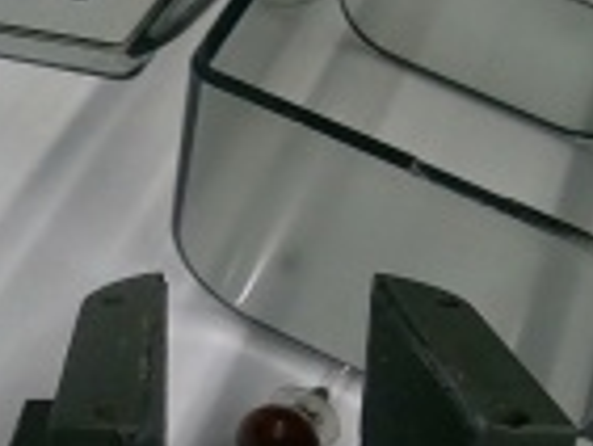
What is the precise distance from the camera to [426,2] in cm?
16.0

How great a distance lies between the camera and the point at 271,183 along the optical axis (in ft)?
0.345

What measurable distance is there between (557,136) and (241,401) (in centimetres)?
7.8

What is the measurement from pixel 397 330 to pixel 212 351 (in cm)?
4.9

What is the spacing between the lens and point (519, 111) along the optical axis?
17.0cm

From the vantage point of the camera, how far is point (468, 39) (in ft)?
0.536

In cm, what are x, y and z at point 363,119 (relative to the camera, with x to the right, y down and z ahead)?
(1.1, -1.7, 16.1)

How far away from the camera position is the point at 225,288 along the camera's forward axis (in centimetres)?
12.8

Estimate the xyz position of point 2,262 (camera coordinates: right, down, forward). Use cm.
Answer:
(-4.4, 0.6, 13.1)

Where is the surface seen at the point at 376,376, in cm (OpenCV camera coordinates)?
(0.8, 1.5, 9.1)

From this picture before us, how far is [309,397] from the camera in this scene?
125 millimetres

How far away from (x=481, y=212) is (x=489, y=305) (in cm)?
1.6

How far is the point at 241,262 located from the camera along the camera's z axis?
120mm

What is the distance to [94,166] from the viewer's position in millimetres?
144

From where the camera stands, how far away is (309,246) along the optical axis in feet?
0.368

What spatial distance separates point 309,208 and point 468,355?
1.28 inches
